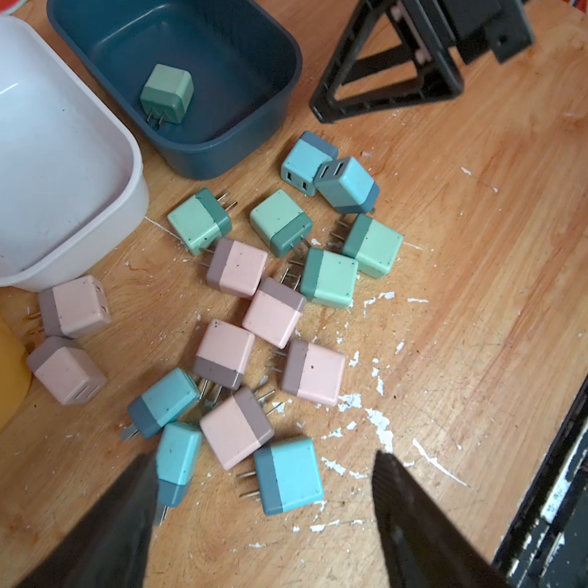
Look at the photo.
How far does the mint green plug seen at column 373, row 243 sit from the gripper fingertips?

Straight-line range from the fingertips to the mint green plug seen at column 373, row 243: 23.9 cm.

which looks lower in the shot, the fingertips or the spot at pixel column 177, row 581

In the shot, the spot at pixel column 177, row 581 appears lower than the fingertips.

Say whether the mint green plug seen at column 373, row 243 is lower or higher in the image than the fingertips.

In the image, the mint green plug seen at column 373, row 243 appears higher than the fingertips.

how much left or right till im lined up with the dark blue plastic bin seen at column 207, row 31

The lateral shift required before the jaws line up with the dark blue plastic bin is 6.2 cm left.

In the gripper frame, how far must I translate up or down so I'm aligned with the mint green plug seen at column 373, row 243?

The TCP, moving up or down in the end effector's frame to center on the mint green plug seen at column 373, row 243, needs to go 2.0 cm down.

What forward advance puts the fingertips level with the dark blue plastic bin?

Along where the gripper points, the separation between its tips and the dark blue plastic bin is 41.2 cm.

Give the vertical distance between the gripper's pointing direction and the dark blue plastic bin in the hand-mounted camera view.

The vertical component of the dark blue plastic bin's offset from the gripper axis, in the wrist image, is 15.3 cm up.

